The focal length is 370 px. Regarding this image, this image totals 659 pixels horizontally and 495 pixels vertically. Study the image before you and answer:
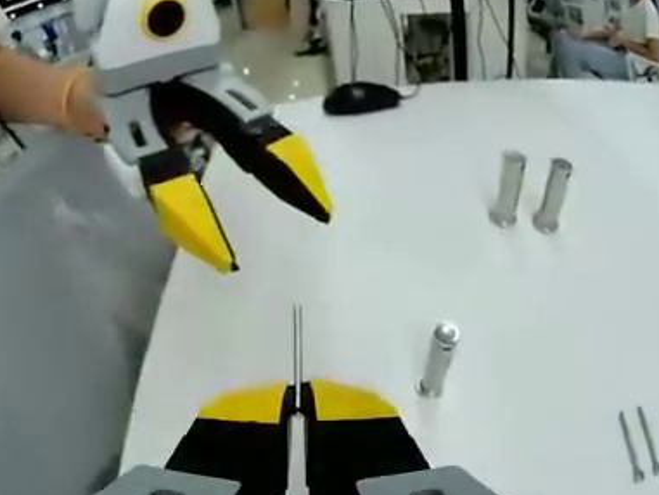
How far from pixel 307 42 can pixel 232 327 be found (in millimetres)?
3718

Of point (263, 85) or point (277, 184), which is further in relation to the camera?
point (263, 85)

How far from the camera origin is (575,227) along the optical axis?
27.9cm

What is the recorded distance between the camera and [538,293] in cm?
24.0

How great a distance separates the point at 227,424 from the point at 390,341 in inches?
6.62

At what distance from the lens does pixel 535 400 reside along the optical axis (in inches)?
7.33

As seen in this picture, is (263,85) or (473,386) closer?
(473,386)

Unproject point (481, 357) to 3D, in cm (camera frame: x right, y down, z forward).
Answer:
(9.9, 7.1, 21.5)

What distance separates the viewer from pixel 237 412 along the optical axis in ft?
0.284

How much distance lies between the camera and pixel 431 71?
2194 millimetres

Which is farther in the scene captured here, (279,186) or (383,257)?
(383,257)

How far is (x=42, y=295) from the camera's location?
0.690 feet

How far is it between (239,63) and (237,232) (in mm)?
3730

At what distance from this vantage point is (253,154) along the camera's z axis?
0.583 ft

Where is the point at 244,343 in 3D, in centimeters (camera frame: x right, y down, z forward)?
(-5.8, 6.7, 24.5)

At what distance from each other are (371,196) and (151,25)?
245mm

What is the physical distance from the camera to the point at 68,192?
249 millimetres

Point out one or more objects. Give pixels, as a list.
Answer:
- cotter pin (296,353)
